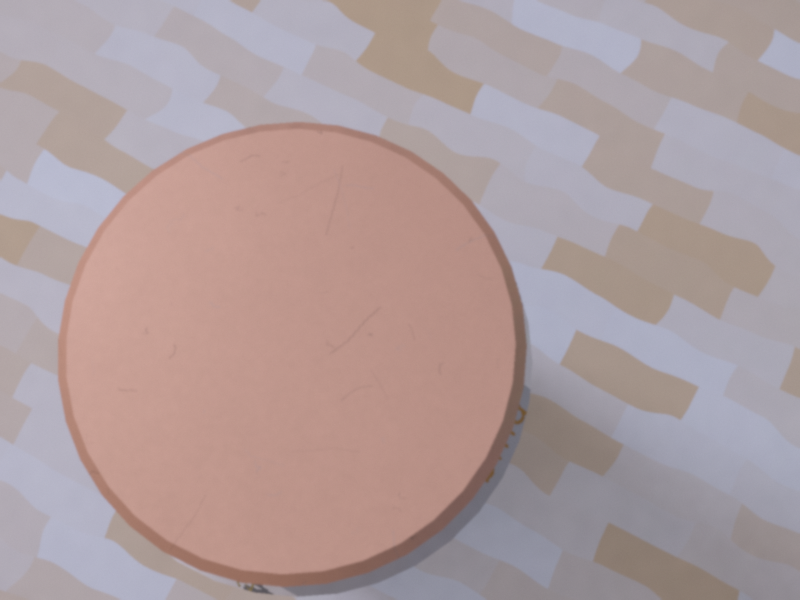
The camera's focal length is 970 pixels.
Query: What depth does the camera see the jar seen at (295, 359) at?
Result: Around 5.9 inches
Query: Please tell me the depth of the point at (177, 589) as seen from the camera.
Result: Around 10.8 inches
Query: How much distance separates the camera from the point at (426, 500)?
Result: Around 5.7 inches
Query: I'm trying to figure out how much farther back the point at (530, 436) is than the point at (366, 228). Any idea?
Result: Around 5.1 inches
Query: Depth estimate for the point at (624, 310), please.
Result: Around 11.4 inches
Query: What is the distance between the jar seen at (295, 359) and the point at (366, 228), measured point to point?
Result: Around 0.9 inches
